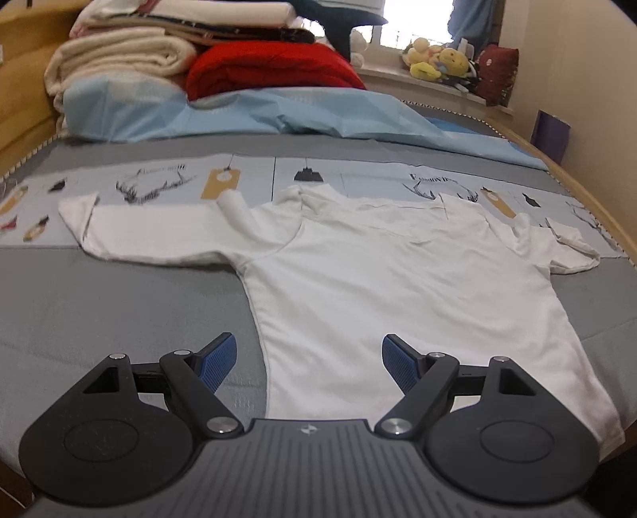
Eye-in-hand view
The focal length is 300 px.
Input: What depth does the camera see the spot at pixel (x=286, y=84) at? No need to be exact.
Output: ~747 mm
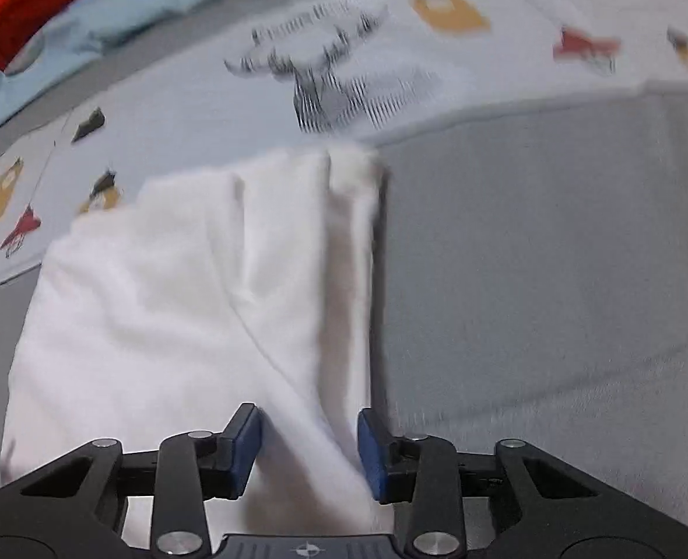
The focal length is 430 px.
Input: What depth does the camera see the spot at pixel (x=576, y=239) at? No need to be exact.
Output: ~224 mm
